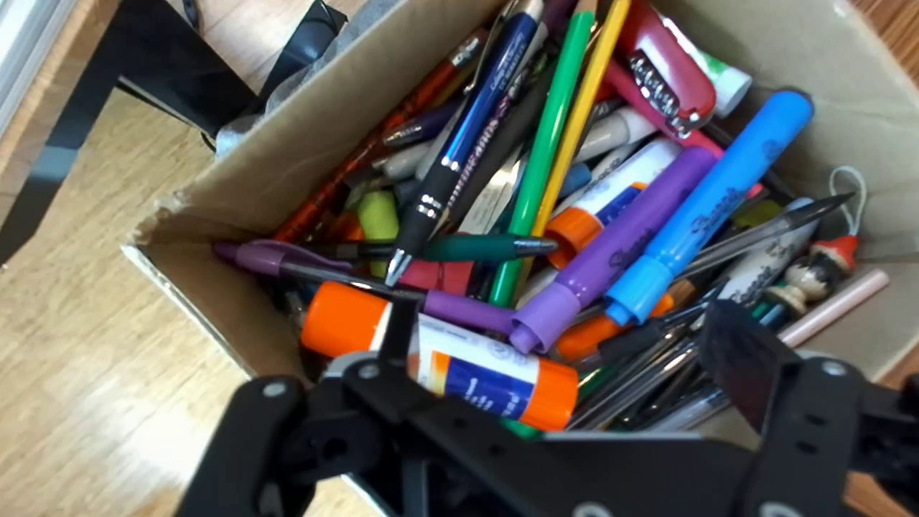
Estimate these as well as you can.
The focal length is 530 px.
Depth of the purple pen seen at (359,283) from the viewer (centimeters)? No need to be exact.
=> 21
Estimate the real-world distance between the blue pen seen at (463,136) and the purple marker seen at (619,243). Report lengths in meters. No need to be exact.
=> 0.07
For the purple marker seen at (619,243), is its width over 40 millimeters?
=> no
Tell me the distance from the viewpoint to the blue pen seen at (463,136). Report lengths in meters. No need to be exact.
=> 0.21
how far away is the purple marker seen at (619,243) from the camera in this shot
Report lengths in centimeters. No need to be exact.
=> 21
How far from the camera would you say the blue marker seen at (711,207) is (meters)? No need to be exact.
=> 0.21
